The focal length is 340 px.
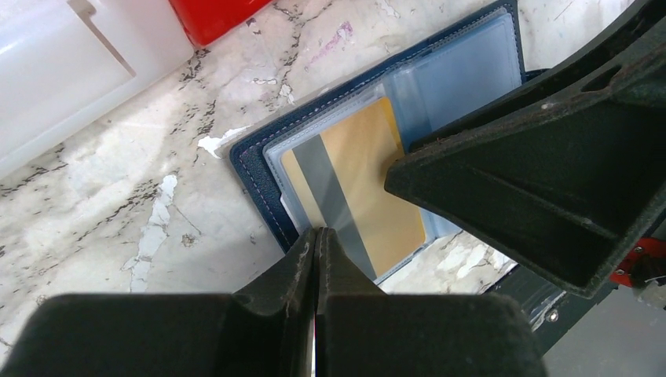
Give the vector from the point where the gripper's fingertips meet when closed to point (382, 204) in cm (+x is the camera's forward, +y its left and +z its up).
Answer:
(1.3, -2.9, 1.3)

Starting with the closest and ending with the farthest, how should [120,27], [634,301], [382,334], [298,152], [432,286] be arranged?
1. [382,334]
2. [120,27]
3. [298,152]
4. [432,286]
5. [634,301]

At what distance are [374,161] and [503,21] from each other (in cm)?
9.3

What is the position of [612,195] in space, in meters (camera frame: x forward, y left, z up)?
(0.101, -0.083, -0.001)

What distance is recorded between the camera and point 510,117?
4.36 inches

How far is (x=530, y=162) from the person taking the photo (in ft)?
0.364

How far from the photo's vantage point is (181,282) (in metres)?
0.135

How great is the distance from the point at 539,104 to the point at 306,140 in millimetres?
81

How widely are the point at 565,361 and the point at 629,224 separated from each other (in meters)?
0.332

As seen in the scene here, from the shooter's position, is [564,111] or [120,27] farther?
[564,111]

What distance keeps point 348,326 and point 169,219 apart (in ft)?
0.373

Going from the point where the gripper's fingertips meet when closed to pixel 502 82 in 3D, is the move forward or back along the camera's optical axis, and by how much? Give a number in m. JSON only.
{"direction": "forward", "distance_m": 0.023}

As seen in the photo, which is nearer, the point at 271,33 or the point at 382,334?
the point at 382,334

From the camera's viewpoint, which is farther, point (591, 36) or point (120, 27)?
point (591, 36)

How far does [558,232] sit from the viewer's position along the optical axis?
0.114m

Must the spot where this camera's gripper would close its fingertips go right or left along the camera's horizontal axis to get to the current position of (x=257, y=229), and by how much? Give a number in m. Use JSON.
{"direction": "left", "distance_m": 0.026}

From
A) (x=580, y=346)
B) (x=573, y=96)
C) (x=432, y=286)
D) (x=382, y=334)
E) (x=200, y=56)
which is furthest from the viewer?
(x=580, y=346)

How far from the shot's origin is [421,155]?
13.3 centimetres

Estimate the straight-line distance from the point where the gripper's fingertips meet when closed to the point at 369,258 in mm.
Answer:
34

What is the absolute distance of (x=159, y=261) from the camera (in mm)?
129

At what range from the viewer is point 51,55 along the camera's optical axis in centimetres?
6.6

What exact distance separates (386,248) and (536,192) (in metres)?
0.078

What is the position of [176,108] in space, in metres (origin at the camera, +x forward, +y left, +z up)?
(0.116, 0.055, 0.029)

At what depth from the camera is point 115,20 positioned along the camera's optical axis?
0.066m

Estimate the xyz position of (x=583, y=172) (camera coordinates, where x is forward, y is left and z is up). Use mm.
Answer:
(103, -76, 6)

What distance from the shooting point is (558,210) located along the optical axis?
10.9cm

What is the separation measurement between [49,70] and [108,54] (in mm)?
11
